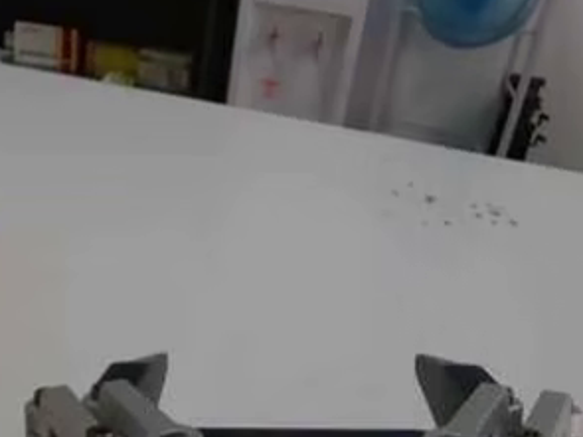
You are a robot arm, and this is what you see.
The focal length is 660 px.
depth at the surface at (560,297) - 45.6 centimetres
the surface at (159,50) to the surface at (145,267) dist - 158.2 centimetres
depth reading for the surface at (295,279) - 41.6 centimetres
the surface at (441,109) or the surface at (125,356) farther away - The surface at (441,109)
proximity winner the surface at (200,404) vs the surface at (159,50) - The surface at (200,404)
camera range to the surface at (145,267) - 39.7 centimetres
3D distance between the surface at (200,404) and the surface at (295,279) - 13.0 centimetres
